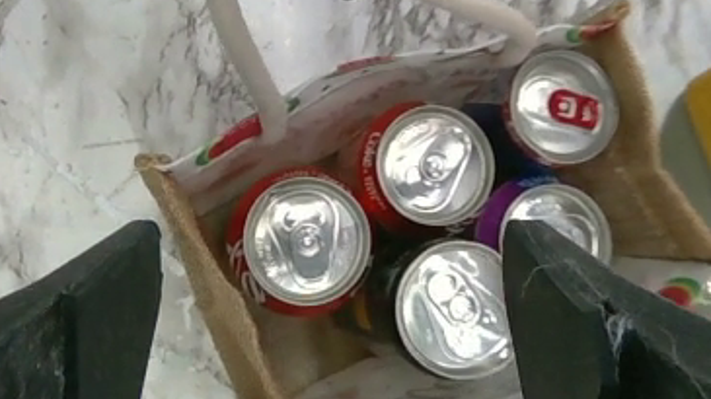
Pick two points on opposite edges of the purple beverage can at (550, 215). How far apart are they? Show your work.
Physical size ≈ 5.7 cm
Edges: (485, 207), (606, 222)
Size in pixels = √((606 − 485)² + (222 − 207)²) = 122 px
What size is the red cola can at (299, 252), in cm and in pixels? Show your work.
Physical size ≈ 6.1 cm
Edges: (299, 168), (299, 314)
Size in pixels = 314 − 168 = 146 px
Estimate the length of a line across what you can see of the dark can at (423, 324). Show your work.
Physical size ≈ 4.7 cm
Edges: (423, 246), (423, 368)
Size in pixels = 368 − 246 = 122 px
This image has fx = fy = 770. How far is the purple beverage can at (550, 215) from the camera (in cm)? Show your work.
Depth = focal length × physical size / size in pixels = 770 × 5.7 / 122 = 36.0 cm
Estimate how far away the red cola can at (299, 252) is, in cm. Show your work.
Depth = focal length × physical size / size in pixels = 770 × 6.1 / 146 = 32.2 cm
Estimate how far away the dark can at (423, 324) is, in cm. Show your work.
Depth = focal length × physical size / size in pixels = 770 × 4.7 / 122 = 29.7 cm
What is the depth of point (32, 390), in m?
0.09
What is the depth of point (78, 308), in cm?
10.2
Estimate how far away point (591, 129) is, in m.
0.34
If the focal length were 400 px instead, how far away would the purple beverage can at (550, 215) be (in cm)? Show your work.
Depth = focal length × physical size / size in pixels = 400 × 5.7 / 122 = 18.7 cm
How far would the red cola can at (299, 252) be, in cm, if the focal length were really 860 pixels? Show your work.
Depth = focal length × physical size / size in pixels = 860 × 6.1 / 146 = 35.9 cm
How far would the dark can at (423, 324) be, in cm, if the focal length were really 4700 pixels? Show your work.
Depth = focal length × physical size / size in pixels = 4700 × 4.7 / 122 = 181.1 cm
